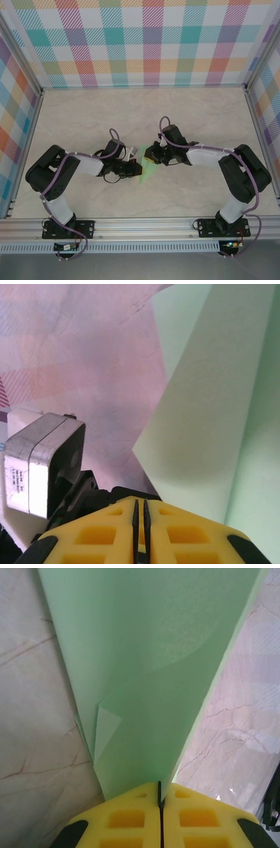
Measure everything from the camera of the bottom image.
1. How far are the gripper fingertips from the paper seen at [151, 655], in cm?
6
